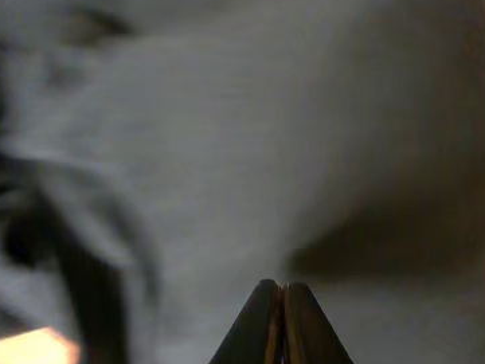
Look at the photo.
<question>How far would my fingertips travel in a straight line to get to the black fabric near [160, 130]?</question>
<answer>~11.7 centimetres</answer>
